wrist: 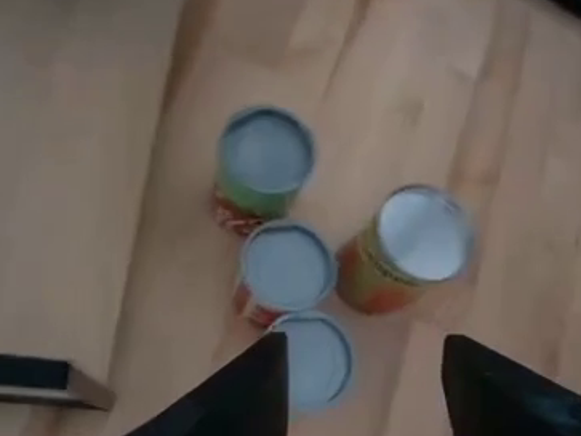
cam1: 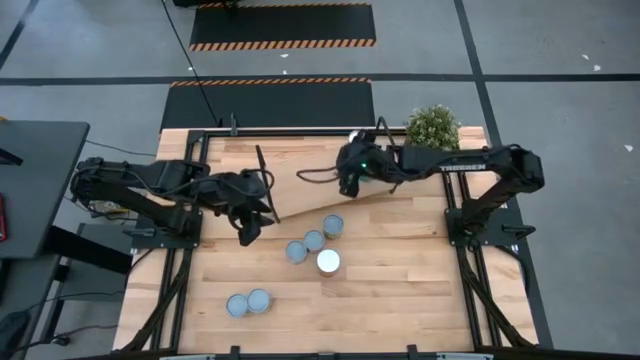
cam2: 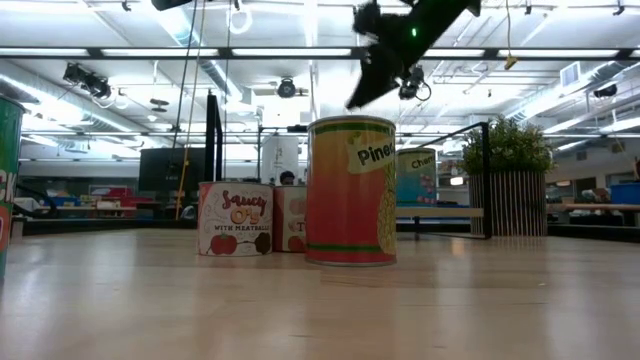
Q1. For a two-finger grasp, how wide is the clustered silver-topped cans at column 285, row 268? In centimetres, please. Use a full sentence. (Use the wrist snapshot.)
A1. Edge to edge, the clustered silver-topped cans at column 285, row 268 spans 6.8cm.

